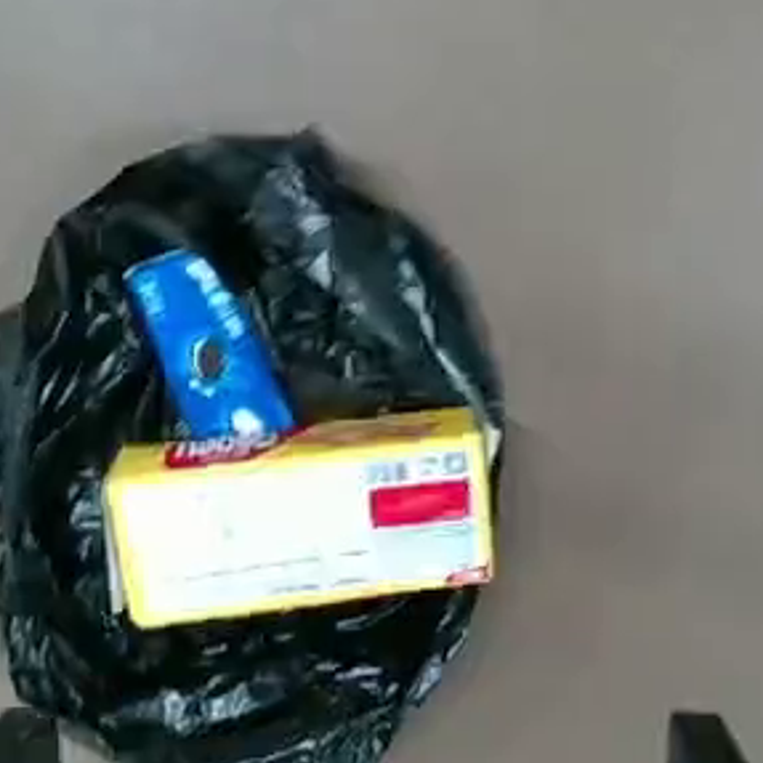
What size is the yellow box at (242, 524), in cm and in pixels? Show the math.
Physical size ~ 20.3 cm
Edges: (108, 540), (488, 496)
Size in pixels = sqrt((488 - 108)**2 + (540 - 496)**2) = 383 px
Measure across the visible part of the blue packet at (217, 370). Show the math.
Physical size ~ 10.7 cm
Edges: (170, 253), (245, 438)
Size in pixels = sqrt((245 - 170)**2 + (438 - 253)**2) = 200 px
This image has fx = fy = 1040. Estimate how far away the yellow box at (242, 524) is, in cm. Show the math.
Distance = focal length * physical size / size in pixels = 1040 * 20.3 / 383 = 55.1 cm
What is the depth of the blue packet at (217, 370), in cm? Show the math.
Distance = focal length * physical size / size in pixels = 1040 * 10.7 / 200 = 55.6 cm
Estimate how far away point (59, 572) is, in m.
0.627
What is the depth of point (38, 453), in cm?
59.5
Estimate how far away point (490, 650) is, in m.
0.672
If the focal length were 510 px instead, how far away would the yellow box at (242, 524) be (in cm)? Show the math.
Distance = focal length * physical size / size in pixels = 510 * 20.3 / 383 = 27.0 cm
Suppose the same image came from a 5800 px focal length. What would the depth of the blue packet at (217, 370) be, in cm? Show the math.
Distance = focal length * physical size / size in pixels = 5800 * 10.7 / 200 = 310.3 cm
